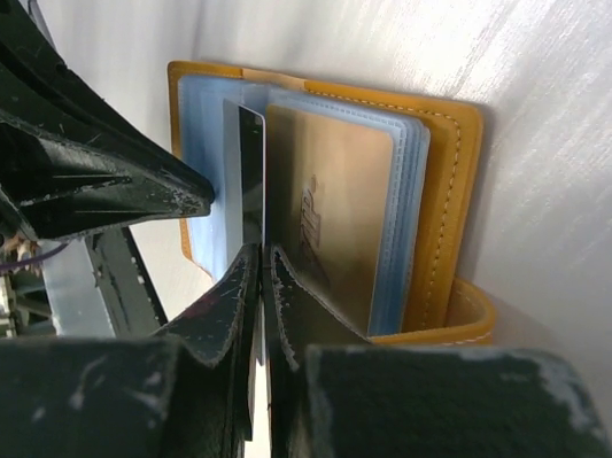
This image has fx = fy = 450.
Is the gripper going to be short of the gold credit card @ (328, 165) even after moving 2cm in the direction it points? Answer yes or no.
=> no
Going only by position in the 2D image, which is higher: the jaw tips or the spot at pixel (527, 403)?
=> the jaw tips
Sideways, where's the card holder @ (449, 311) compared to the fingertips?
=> right 4.6cm
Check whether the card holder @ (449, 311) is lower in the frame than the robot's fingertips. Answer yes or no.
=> yes
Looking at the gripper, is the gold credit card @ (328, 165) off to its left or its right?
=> right
